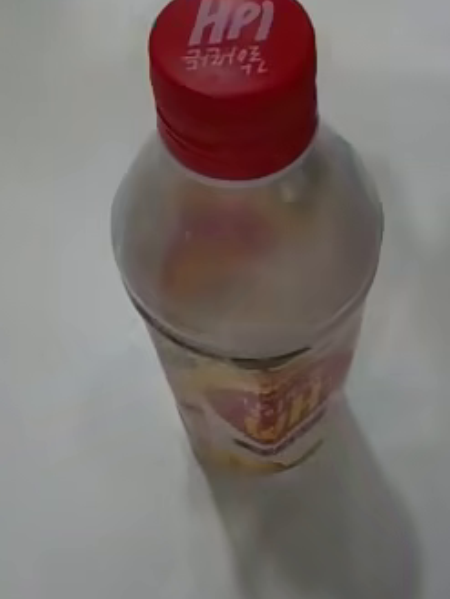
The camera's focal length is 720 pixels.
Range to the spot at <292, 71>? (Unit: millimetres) 118 mm
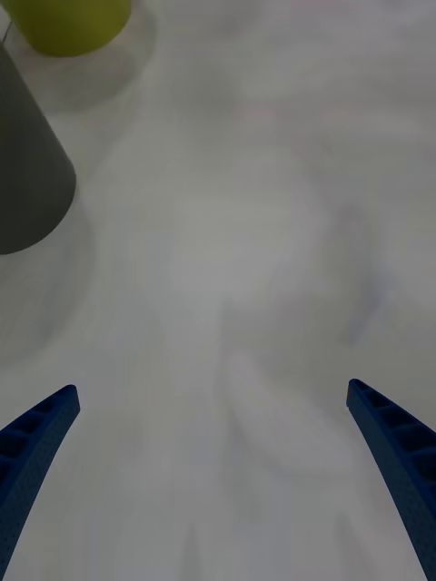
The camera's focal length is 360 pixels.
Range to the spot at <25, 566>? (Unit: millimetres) 285 mm
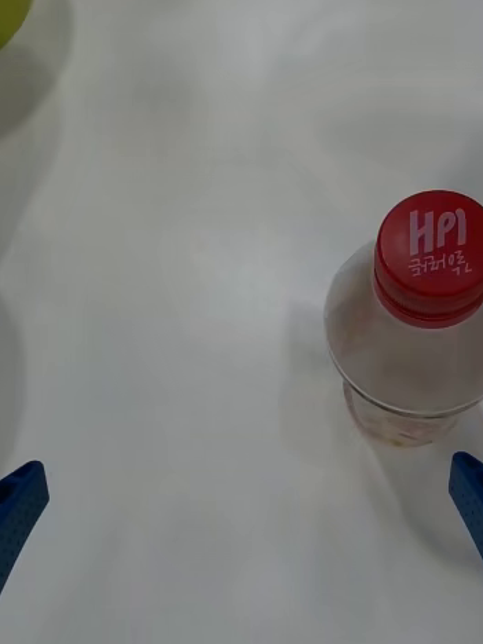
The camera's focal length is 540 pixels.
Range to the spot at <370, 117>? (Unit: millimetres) 385 mm
